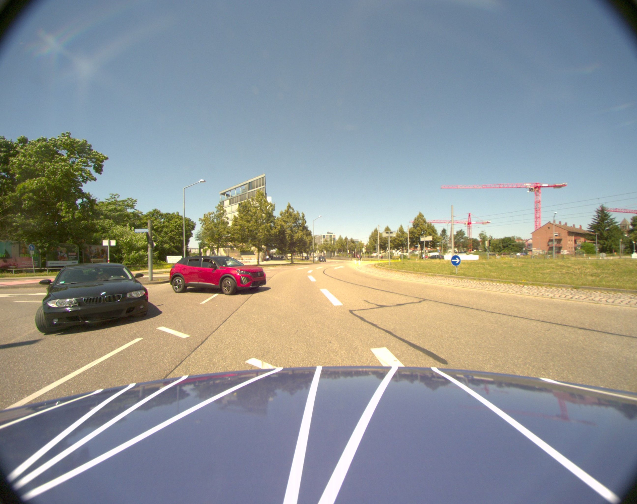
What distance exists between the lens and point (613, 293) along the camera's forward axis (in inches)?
268

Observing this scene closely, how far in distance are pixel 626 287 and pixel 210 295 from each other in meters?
14.5

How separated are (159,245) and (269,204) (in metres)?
35.0

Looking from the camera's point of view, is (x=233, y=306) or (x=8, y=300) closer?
(x=233, y=306)

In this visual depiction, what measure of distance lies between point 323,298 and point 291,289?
2.65m

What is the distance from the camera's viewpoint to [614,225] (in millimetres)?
79534

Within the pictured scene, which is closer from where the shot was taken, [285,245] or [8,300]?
[8,300]

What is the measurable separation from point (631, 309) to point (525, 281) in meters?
3.66

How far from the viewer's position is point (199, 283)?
8.86m

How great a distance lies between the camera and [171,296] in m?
9.51

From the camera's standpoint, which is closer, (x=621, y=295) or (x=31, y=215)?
(x=621, y=295)

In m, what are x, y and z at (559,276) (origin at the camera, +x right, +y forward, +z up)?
(10.91, 10.20, -1.02)

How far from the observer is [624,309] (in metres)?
5.55

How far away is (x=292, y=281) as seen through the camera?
43.5 ft

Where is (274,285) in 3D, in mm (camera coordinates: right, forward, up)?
(-2375, 11811, -1623)

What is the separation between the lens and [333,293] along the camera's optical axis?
892 cm

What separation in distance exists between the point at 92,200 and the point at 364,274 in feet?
96.5

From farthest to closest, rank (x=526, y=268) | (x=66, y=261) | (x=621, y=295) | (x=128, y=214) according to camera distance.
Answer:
1. (x=128, y=214)
2. (x=66, y=261)
3. (x=526, y=268)
4. (x=621, y=295)

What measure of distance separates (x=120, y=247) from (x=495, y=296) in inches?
1756

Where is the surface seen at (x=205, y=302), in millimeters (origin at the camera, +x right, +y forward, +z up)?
(-4098, 8021, -1719)

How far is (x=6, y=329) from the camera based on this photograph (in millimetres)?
5516

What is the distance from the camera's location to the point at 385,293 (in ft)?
28.0

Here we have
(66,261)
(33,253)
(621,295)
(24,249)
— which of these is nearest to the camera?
(621,295)
